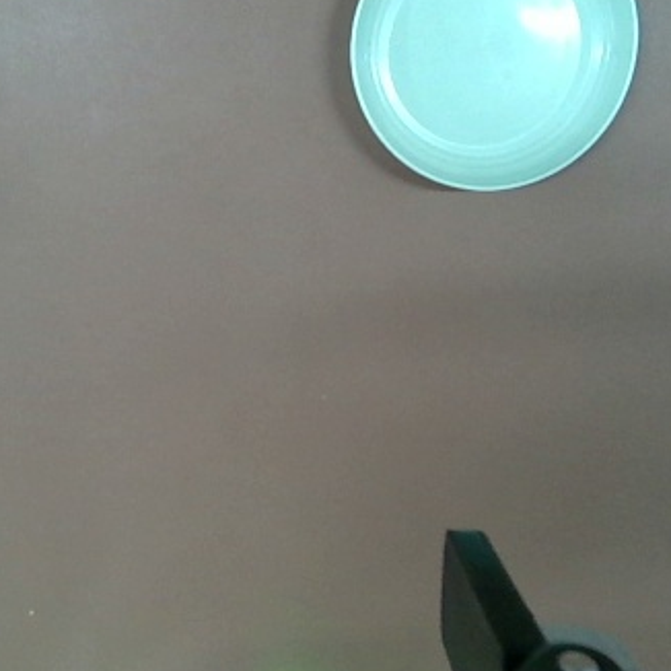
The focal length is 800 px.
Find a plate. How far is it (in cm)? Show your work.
Location: (492, 44)
Opposite edges: (350, 43), (637, 43)
Span in pixels = 637 - 350 = 287 px
Physical span: about 19.8 cm
Distance = focal length * physical span / span in pixels = 800 * 19.8 / 287 = 55.2 cm
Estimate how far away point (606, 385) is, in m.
0.635
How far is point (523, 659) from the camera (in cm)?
11.2
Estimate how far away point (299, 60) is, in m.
0.582
